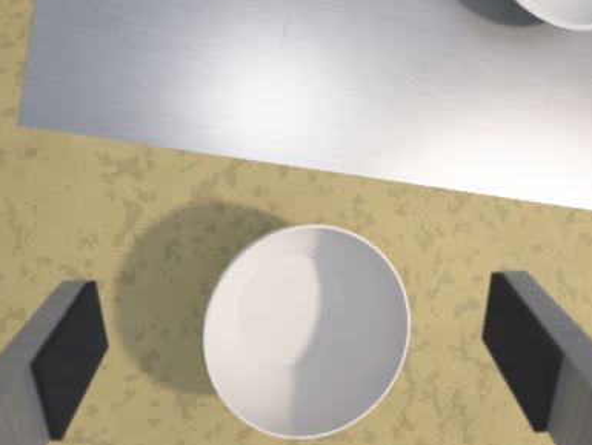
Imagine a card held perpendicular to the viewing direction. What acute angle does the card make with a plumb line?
74 degrees
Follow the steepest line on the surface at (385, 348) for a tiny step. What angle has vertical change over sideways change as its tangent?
73 degrees
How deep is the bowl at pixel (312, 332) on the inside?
0.04m
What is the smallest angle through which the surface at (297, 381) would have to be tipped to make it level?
45 degrees
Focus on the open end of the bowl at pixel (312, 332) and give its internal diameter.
0.10m
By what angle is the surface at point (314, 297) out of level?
0 degrees
